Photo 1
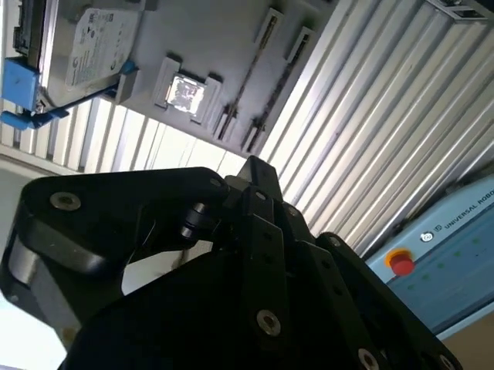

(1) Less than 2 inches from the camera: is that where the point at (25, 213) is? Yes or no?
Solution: no
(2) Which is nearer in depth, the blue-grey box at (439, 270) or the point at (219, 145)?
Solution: the point at (219, 145)
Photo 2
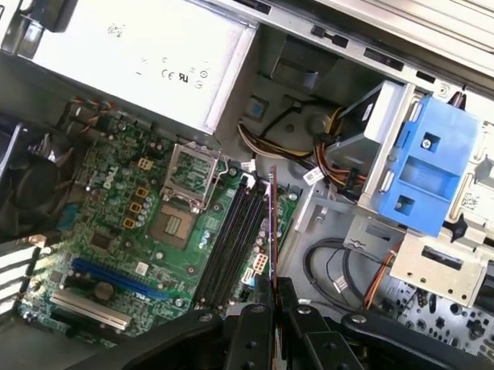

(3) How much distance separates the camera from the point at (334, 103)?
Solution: 13.5 inches
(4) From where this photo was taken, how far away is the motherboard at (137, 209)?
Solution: 13.7 inches
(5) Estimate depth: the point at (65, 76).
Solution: 8.5 inches
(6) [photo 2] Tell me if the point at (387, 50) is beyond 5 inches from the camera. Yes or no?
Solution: yes
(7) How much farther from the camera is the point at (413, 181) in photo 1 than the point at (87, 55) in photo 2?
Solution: 7.5 inches
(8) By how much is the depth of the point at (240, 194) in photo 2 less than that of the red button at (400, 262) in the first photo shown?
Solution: 2.4 inches
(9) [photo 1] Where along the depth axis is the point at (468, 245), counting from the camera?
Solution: 16.3 inches
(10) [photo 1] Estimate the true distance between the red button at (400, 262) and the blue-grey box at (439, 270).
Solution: 3.1 inches
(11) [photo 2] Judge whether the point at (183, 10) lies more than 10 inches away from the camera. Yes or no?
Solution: no
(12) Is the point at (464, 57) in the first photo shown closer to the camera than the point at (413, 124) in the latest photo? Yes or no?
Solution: no
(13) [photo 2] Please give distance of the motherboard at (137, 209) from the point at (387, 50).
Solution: 11.0 inches
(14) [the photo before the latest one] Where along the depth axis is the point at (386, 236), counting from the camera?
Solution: 17.5 inches
